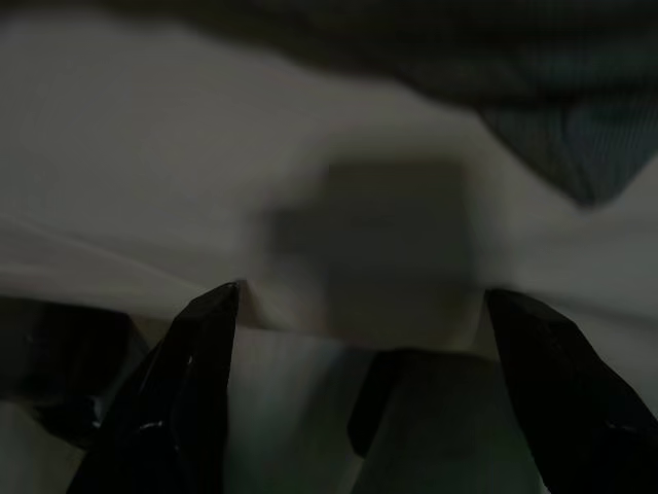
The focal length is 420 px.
**Question:** I want to know how far the spot at (65, 256) is from the camera.
**Answer:** approximately 5.3 in

**Question:** I want to know how far the spot at (258, 156) is from the camera.
**Answer:** approximately 4.2 in

**Question:** I want to know how far the spot at (248, 178) is from the camera.
**Answer:** approximately 4.3 in

